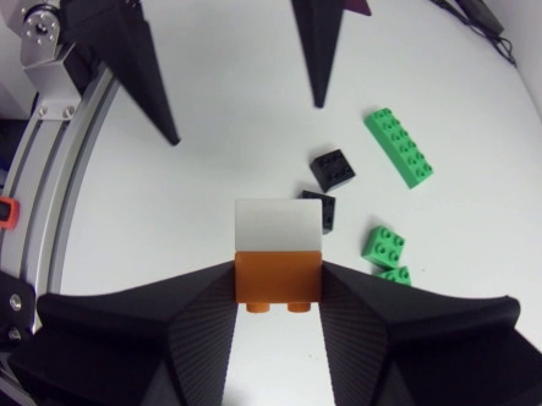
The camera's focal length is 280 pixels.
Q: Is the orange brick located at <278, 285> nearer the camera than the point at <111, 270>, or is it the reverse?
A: The orange brick located at <278, 285>, by the look of it.
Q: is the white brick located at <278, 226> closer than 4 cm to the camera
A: no
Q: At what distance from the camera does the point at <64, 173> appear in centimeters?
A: Maybe 19.8 cm.
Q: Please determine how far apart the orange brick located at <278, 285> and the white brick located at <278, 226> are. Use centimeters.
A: About 2.1 cm apart.
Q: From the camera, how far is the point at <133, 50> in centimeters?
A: Its depth is about 9.8 cm.
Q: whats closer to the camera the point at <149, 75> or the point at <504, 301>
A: I'd say the point at <504, 301>.
